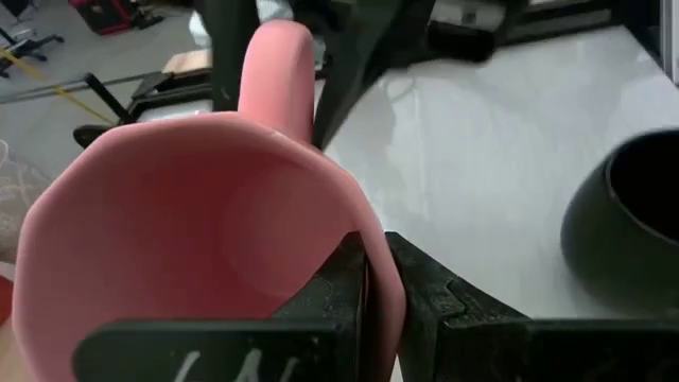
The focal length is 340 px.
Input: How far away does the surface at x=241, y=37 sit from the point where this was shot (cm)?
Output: 13.8 centimeters
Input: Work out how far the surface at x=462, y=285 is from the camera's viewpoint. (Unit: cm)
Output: 7.1 centimeters
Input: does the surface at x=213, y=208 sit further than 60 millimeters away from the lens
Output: Yes
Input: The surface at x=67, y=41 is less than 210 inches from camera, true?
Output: Yes
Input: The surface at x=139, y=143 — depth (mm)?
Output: 79 millimeters
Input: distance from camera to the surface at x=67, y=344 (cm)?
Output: 8.5 centimeters
